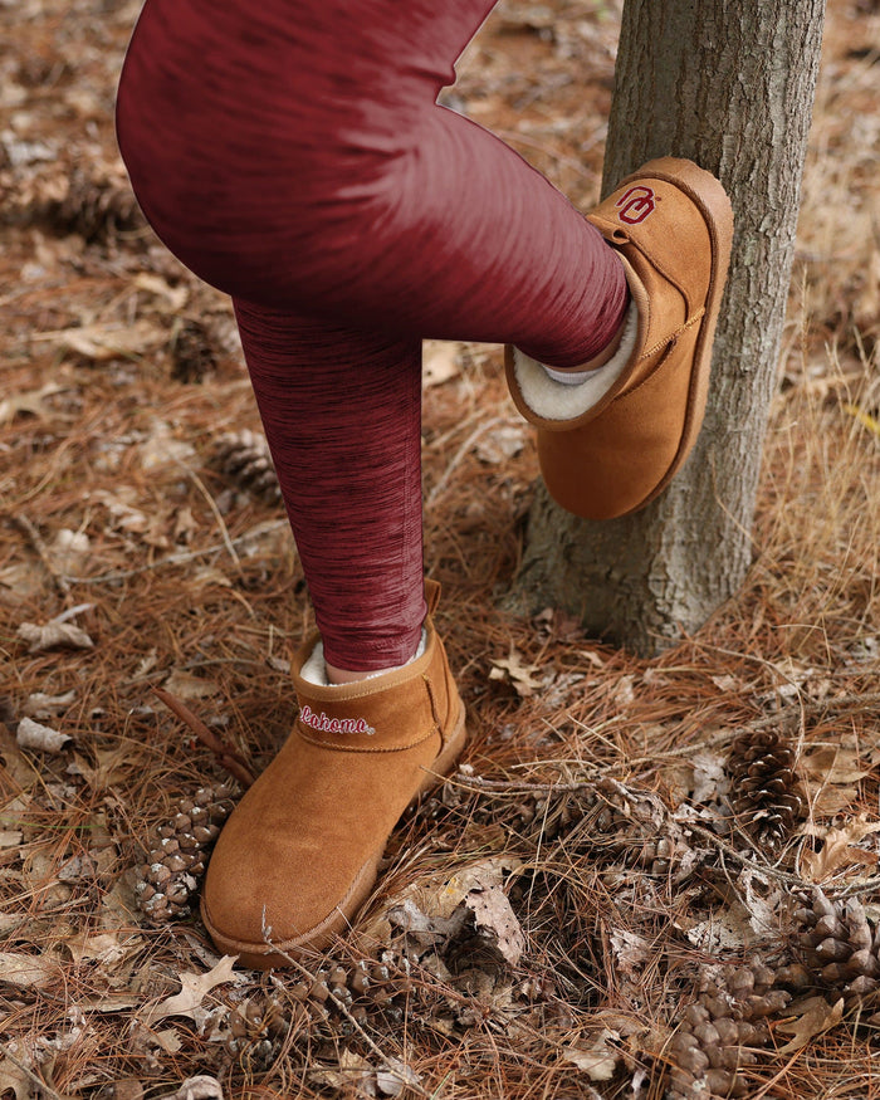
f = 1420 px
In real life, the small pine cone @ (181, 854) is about 10.5 centimeters long.
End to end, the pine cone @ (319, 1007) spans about 12.1 centimeters.
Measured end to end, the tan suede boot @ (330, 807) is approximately 28.4 centimeters.
